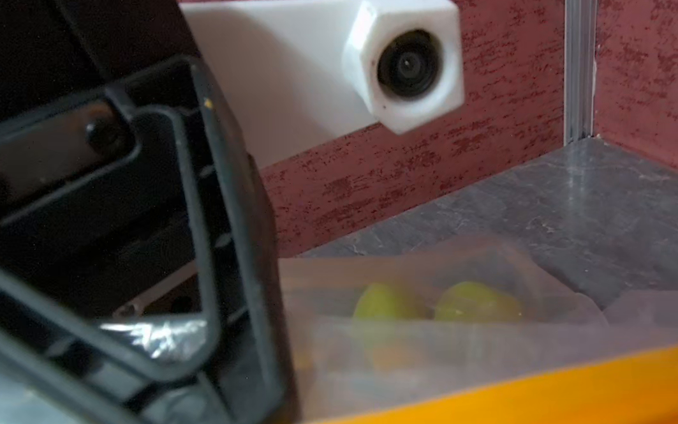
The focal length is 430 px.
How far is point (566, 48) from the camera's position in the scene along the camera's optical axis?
61.6cm

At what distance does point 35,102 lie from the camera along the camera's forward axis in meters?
0.100

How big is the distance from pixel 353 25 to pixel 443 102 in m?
0.034

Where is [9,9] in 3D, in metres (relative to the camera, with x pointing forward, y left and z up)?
(0.094, 0.059, 0.035)

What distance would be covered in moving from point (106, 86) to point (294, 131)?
5.2 centimetres

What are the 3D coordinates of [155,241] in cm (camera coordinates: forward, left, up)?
(10.3, 3.8, -0.6)

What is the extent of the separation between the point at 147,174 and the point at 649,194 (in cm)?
56.0

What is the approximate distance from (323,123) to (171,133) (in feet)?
0.173

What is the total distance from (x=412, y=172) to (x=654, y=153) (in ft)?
1.174

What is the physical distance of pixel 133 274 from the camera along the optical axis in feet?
0.338

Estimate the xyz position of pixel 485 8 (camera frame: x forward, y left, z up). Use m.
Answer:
(0.571, -0.205, 0.262)

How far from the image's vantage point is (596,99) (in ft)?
2.068

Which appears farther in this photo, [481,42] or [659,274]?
[481,42]

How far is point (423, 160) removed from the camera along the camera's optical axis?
0.640 meters

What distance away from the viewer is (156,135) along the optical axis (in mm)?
97

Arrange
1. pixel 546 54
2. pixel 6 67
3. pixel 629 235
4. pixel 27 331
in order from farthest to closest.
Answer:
pixel 546 54 → pixel 629 235 → pixel 6 67 → pixel 27 331

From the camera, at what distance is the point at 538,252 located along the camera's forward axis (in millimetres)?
443

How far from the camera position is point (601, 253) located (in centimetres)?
41.2

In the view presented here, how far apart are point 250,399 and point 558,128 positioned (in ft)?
2.442

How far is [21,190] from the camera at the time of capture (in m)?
0.094

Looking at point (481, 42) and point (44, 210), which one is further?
point (481, 42)

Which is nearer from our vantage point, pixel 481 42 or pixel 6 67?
pixel 6 67

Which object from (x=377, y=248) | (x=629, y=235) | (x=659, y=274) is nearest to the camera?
(x=659, y=274)
